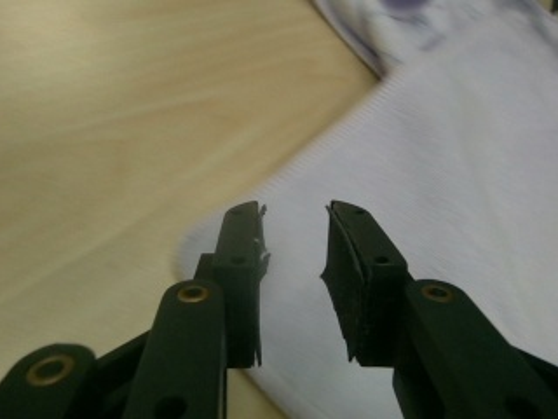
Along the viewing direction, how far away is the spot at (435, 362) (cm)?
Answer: That's 5.4 centimeters.
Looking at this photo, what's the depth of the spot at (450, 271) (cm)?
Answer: Roughly 17.3 centimeters from the viewpoint.
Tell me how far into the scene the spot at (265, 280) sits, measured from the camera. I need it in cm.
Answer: Approximately 13.5 centimeters.
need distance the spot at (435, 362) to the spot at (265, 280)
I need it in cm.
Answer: That's roughly 8.6 centimeters.
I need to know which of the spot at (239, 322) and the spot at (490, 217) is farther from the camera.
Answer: I'd go with the spot at (490, 217).
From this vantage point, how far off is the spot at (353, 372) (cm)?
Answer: Roughly 13.6 centimeters.
